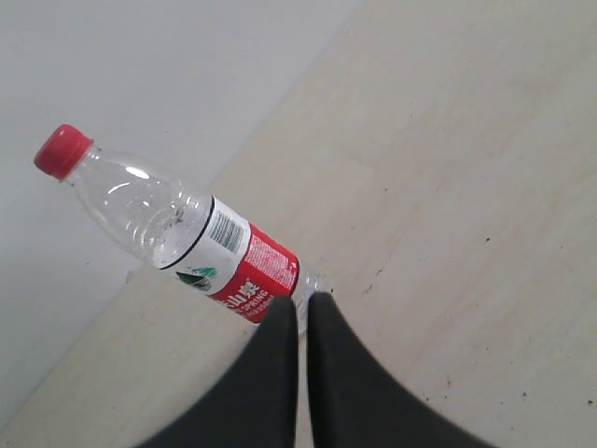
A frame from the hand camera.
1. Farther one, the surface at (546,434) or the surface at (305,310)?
The surface at (546,434)
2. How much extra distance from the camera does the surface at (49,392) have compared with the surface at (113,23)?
~0.127 m
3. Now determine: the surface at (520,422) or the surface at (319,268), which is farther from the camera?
The surface at (319,268)
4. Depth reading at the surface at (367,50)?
~0.575 m
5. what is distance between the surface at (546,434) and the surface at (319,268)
~0.216 m
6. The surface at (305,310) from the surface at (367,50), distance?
~0.525 m
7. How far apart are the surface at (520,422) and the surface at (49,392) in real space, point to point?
~0.688 m
